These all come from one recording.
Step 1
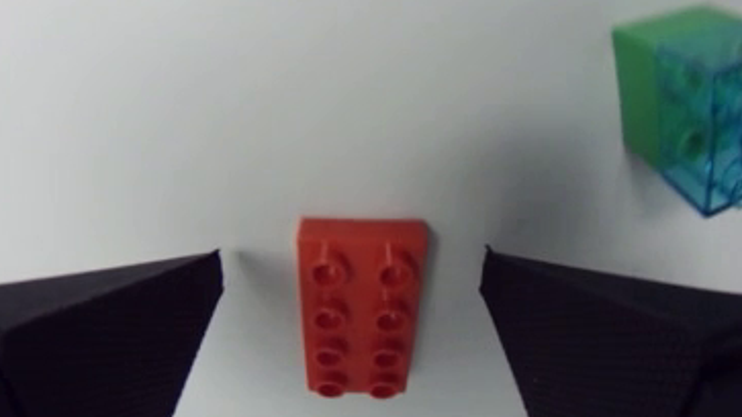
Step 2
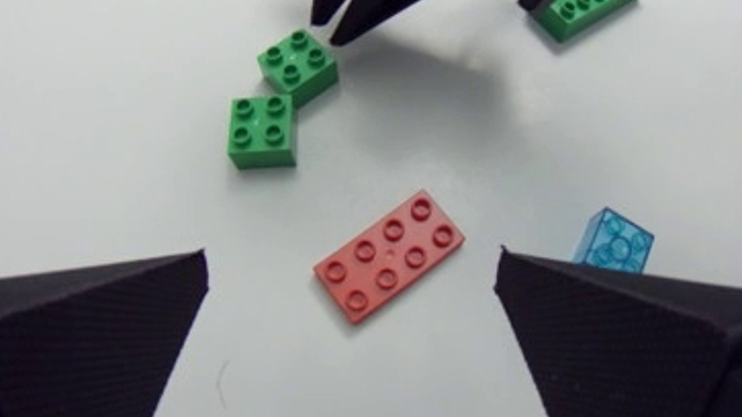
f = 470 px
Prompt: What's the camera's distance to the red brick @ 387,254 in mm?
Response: 200

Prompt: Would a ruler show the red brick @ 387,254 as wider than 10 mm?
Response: Yes

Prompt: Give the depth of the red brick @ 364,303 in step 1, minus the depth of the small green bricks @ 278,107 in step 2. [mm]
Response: -111

